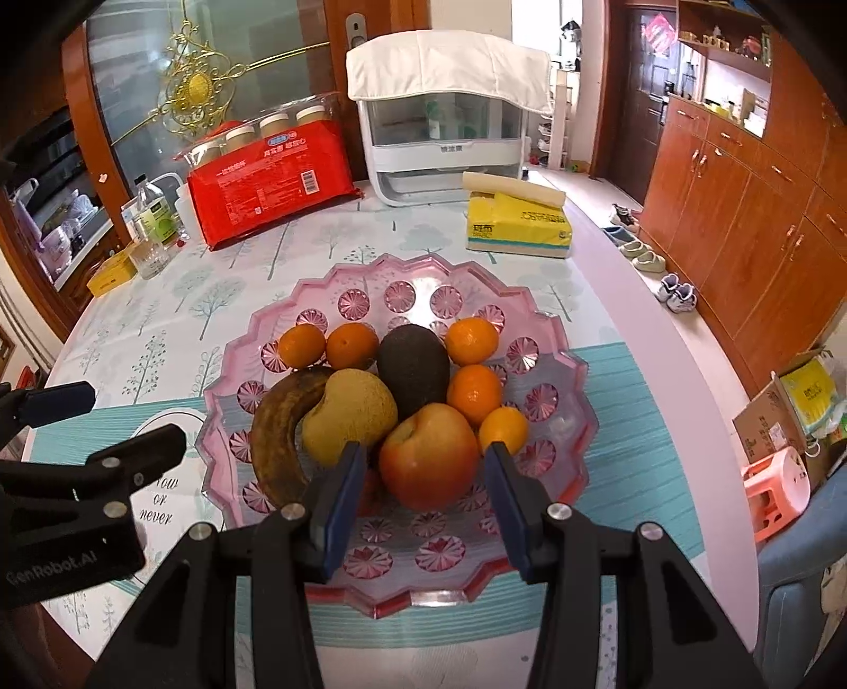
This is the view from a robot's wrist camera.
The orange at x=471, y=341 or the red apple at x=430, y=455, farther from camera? orange
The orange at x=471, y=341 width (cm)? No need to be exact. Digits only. 4
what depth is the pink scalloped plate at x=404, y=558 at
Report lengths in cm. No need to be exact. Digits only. 16
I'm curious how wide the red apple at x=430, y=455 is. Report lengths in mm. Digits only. 63
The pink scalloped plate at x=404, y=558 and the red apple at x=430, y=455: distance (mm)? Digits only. 64
